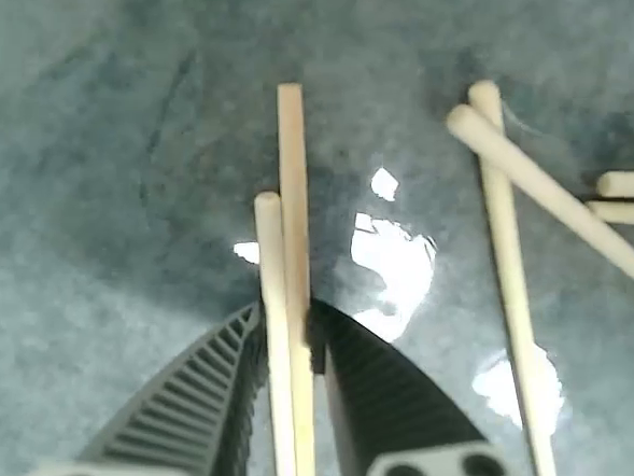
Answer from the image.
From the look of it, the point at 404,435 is 0.08 m from the camera.
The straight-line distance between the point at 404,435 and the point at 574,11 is 0.08 m.
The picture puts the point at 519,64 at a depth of 0.09 m.
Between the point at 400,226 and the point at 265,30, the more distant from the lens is the point at 400,226.
